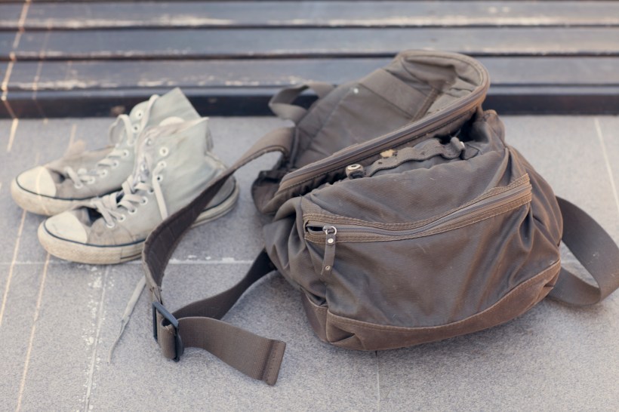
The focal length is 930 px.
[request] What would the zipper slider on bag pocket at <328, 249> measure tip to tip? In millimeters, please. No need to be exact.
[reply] 55 millimetres
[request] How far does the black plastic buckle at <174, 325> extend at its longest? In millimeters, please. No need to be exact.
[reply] 73 millimetres
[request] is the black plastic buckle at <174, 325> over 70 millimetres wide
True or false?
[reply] false
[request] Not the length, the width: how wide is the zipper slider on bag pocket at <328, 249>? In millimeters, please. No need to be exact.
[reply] 11 millimetres
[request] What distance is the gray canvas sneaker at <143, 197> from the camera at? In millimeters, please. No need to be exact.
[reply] 1208 millimetres
